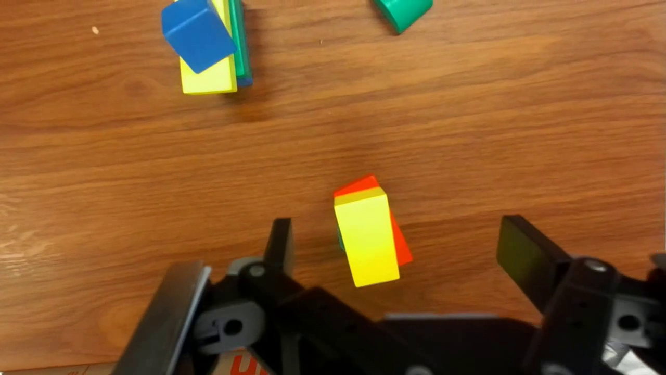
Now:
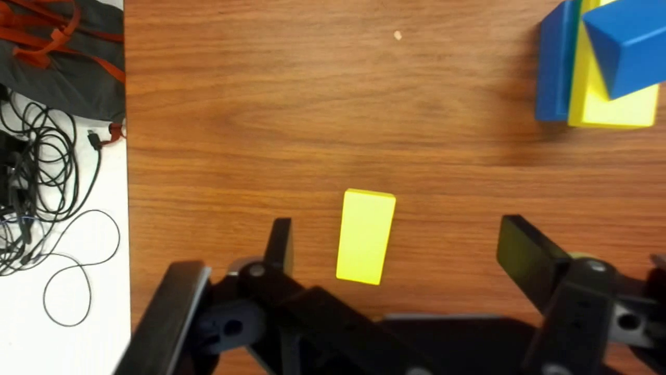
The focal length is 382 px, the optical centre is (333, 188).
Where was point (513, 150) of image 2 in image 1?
[206, 115]
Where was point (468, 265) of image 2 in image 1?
[194, 212]
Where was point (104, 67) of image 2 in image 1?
out of view
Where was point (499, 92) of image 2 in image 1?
hidden
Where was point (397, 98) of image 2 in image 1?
[107, 83]
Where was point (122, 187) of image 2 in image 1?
hidden
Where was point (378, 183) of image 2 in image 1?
[109, 156]
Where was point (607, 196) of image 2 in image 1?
[285, 142]
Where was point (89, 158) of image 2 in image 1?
out of view
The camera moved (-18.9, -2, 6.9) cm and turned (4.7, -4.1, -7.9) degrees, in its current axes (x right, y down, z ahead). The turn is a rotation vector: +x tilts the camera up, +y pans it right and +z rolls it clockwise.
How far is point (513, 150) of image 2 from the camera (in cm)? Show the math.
Match in image 1: (206, 115)
Lens distortion: small
With the camera's turn undone = (206, 115) rotated by (-4.7, 4.1, 7.9) degrees = (246, 134)
Disparity in x = 246 - 513 = -267 px
Pixels from centre = 246 - 333 = -87 px
Depth = (focal length * move right - pixels from centre * move ahead) / disparity = (382 * (-18.9) - (-87) * 6.9) / (-267) = (-7219.8 - (-600.3)) / (-267) = -6619.5 / (-267) = 24.8 cm
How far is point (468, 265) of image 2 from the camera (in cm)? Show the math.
Match in image 1: (194, 212)
Lens distortion: small
With the camera's turn undone = (194, 212) rotated by (-4.7, 4.1, 7.9) degrees = (219, 225)
Disparity in x = 219 - 468 = -249 px
Pixels from centre = 219 - 333 = -114 px
Depth = (focal length * move right - pixels from centre * move ahead) / disparity = (382 * (-18.9) - (-114) * 6.9) / (-249) = (-7219.8 - (-786.6)) / (-249) = -6433.2 / (-249) = 25.8 cm
